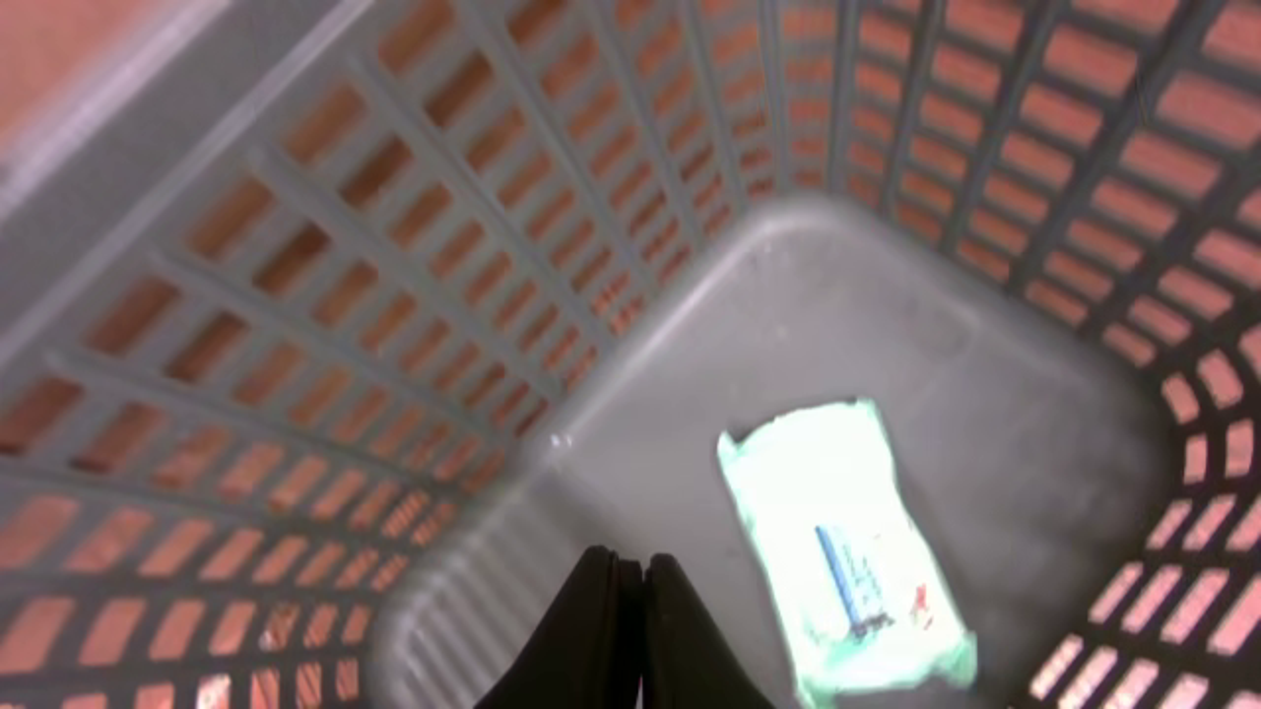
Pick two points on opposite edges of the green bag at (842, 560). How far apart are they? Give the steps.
Actual size ~ 6.9 cm
Endpoints: (771, 585), (918, 535)
Size in the image = sqrt((918 - 771)**2 + (585 - 535)**2) = 155 px
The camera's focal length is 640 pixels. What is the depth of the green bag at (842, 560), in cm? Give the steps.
Distance from the camera = focal length * actual size / size in the image = 640 * 6.9 / 155 = 28.5 cm
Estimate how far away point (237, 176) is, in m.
0.165
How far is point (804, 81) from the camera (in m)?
0.274
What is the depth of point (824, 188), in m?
0.331
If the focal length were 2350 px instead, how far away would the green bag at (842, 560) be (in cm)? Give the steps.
Distance from the camera = focal length * actual size / size in the image = 2350 * 6.9 / 155 = 104.6 cm
